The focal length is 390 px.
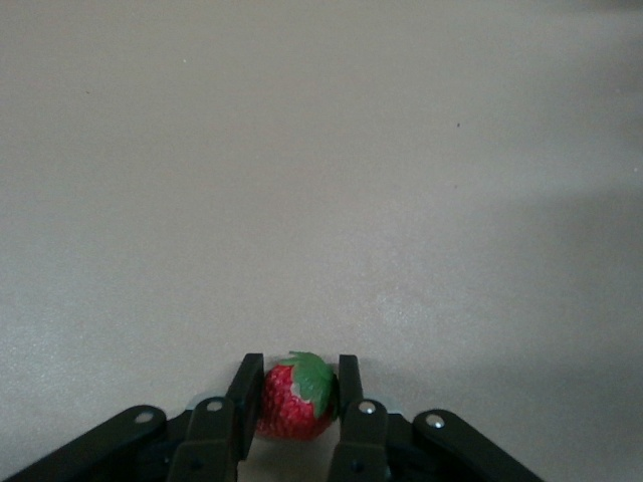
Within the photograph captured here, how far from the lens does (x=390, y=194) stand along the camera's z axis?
0.194 m

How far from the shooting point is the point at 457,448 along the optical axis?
0.098 metres

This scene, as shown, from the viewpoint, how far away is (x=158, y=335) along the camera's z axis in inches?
6.38

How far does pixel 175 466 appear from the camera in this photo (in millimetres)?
85

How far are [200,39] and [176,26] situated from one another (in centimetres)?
1.6

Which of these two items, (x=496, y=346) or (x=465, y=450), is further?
(x=496, y=346)

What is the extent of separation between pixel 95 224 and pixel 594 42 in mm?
306

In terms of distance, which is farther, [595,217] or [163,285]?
[595,217]

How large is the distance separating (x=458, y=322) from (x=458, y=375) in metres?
0.023

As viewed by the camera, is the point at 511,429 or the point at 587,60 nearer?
the point at 511,429

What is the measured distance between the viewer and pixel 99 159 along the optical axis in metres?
0.186

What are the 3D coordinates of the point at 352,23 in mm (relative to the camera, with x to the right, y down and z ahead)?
(16, -132, 230)

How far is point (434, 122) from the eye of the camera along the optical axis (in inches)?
8.33

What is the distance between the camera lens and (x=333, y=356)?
0.166 meters

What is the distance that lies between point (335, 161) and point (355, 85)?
5.0 cm

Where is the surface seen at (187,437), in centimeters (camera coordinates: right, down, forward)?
(-3.5, 4.9, 9.8)

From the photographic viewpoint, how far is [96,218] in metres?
0.176

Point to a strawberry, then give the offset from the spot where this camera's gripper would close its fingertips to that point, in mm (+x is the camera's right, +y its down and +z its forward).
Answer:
(292,398), offset (-1, -9, -30)
